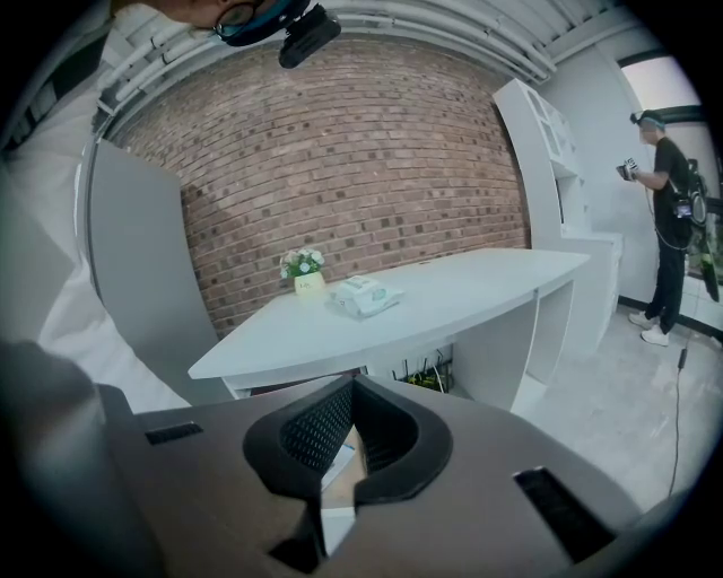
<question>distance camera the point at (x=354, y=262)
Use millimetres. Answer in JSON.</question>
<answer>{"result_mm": 807}</answer>
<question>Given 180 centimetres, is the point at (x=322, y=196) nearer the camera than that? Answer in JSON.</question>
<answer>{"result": true}</answer>
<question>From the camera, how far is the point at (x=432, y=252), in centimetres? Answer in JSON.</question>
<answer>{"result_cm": 85.9}</answer>
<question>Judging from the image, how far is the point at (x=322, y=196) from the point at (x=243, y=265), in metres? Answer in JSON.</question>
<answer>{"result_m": 0.496}</answer>
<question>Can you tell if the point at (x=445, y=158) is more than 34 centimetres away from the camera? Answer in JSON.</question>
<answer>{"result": true}</answer>
